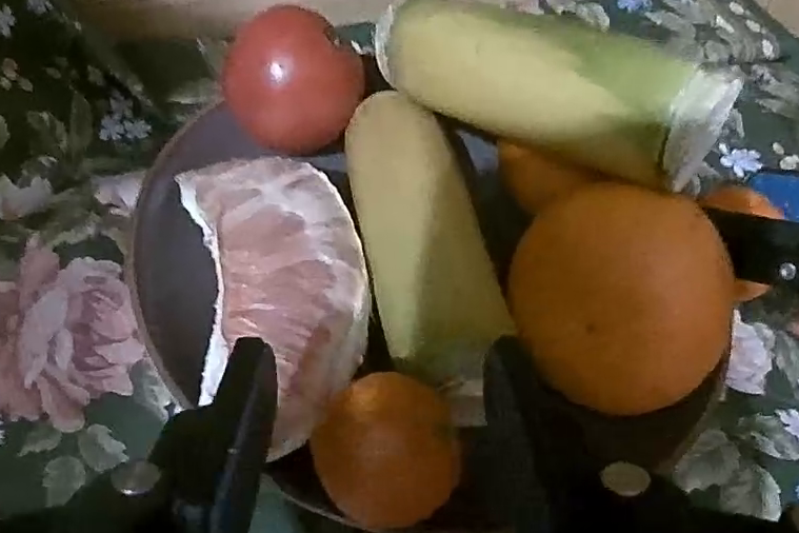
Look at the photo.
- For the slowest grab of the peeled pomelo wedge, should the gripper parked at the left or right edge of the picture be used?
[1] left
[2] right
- 2
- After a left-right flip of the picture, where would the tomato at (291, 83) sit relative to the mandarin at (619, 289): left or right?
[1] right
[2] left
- 1
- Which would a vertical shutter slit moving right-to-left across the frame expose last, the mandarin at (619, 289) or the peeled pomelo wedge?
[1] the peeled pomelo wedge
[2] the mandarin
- 1
